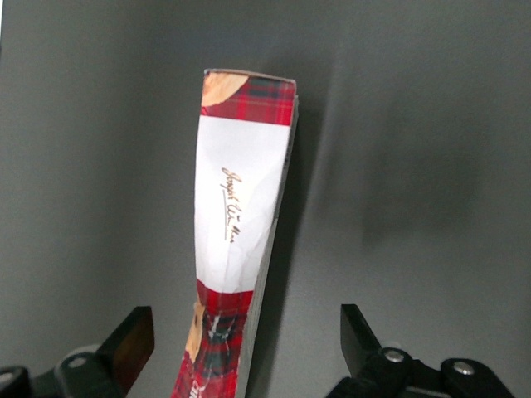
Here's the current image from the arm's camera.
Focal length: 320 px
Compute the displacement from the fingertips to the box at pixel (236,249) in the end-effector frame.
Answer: Shift 0.0 in left, 1.5 in up and 0.9 in back.
